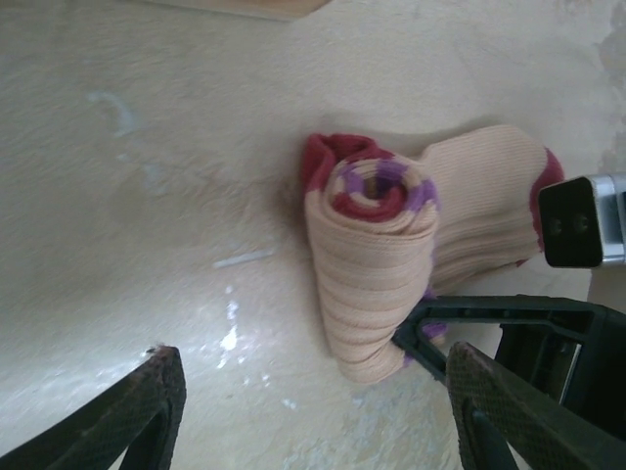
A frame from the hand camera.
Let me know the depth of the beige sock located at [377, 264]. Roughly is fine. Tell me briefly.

The depth of the beige sock located at [377, 264] is 13cm.

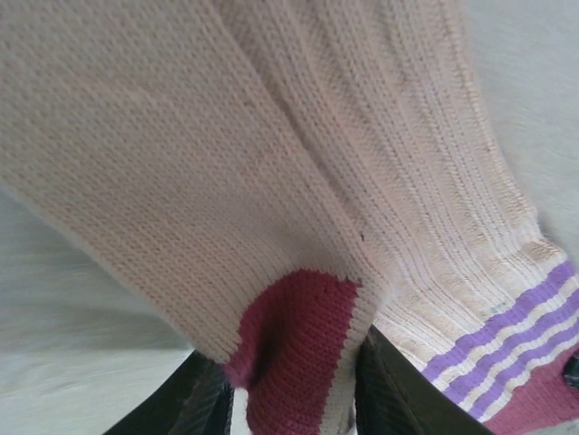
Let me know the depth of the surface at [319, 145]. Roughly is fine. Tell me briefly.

The depth of the surface at [319, 145] is 7cm.

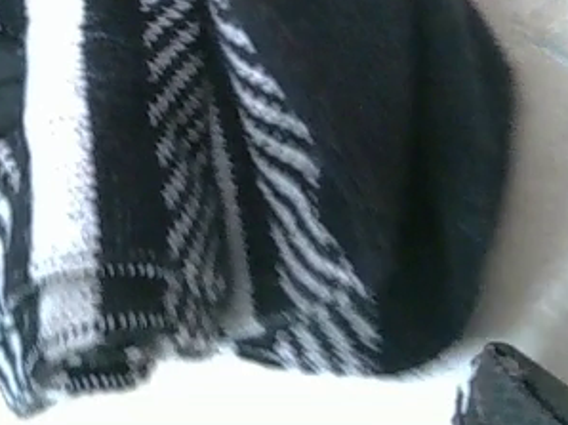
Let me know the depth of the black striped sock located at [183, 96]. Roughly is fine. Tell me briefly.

The depth of the black striped sock located at [183, 96] is 11cm.

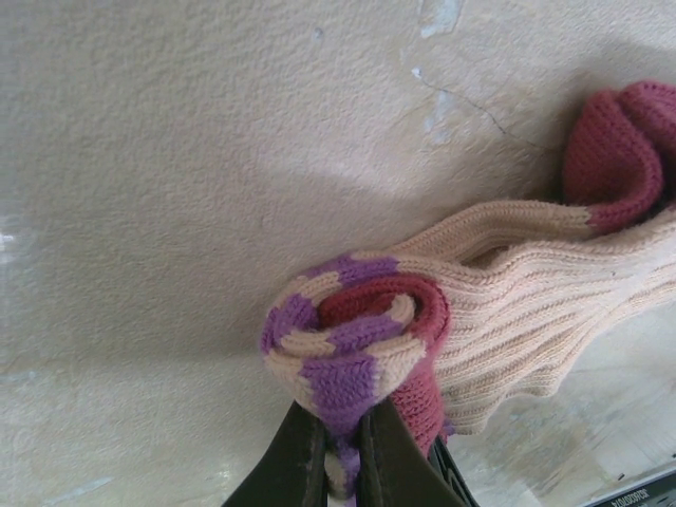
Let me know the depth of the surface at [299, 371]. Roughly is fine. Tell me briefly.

The depth of the surface at [299, 371] is 7cm.

